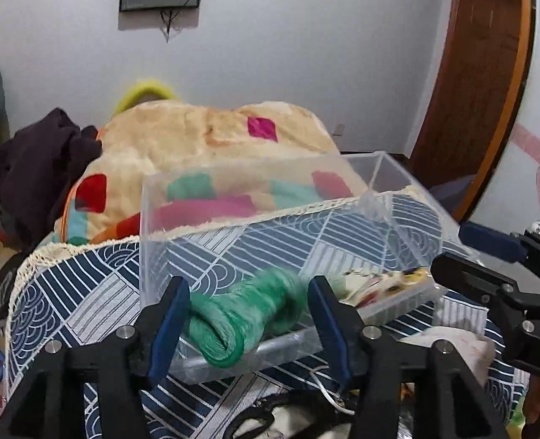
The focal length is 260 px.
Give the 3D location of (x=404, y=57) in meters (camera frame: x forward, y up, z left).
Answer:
(1.499, 1.210, -1.049)

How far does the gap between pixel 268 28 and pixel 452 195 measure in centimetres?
153.9

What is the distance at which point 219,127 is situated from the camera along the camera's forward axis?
62.9cm

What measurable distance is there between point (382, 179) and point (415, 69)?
2.043m

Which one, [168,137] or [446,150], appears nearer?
[168,137]

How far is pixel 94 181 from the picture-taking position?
448 millimetres

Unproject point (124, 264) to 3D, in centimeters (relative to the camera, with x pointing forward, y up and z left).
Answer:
(21.9, -4.4, 13.9)

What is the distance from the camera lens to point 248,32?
1.124 m

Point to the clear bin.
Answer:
(376, 179)

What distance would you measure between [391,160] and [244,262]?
0.629 feet

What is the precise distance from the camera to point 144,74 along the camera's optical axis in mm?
1080

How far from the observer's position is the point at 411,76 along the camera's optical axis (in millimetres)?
1634

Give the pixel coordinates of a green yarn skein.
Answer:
(245,319)

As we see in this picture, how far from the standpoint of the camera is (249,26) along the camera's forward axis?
1.099 metres

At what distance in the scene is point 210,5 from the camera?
95.6 cm

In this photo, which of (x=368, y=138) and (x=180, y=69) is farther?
(x=368, y=138)

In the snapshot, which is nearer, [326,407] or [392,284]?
[326,407]

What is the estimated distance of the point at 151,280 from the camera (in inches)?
5.52

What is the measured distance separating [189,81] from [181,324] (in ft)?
4.625
